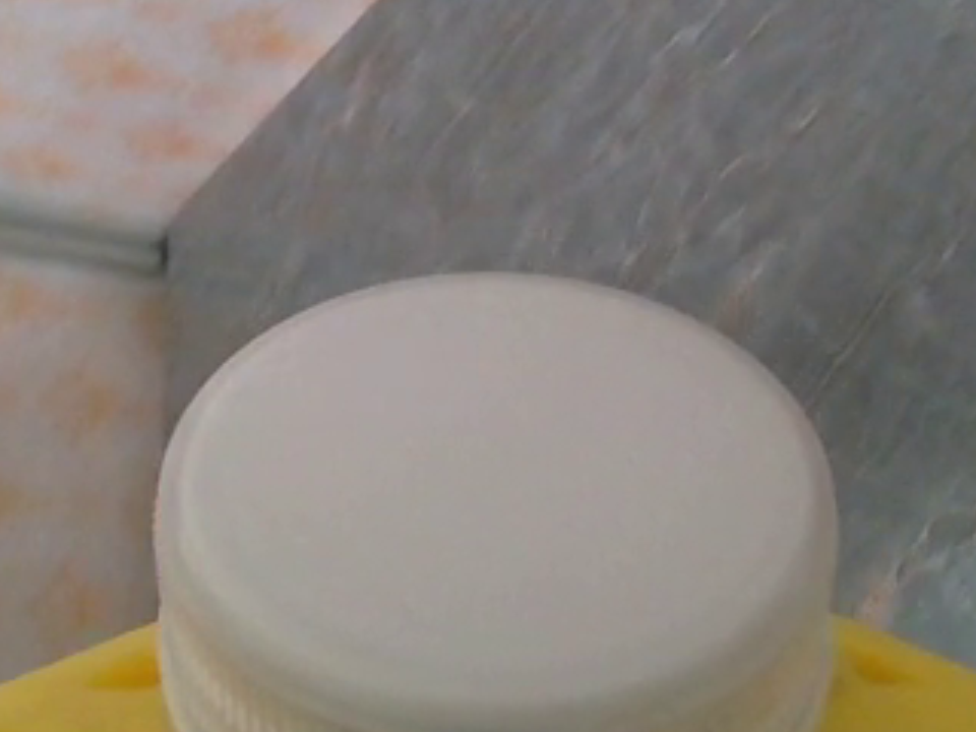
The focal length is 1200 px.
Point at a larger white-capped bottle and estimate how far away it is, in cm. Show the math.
Pixel: (498, 529)
Endpoints: (160, 623), (828, 623)
Size in the image = 828 − 160 = 668 px
Actual size ≈ 3.5 cm
Depth = focal length × actual size / size in the image = 1200 × 3.5 / 668 = 6.3 cm
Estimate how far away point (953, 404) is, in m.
0.303
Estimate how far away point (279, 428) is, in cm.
7.1
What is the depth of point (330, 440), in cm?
7.0
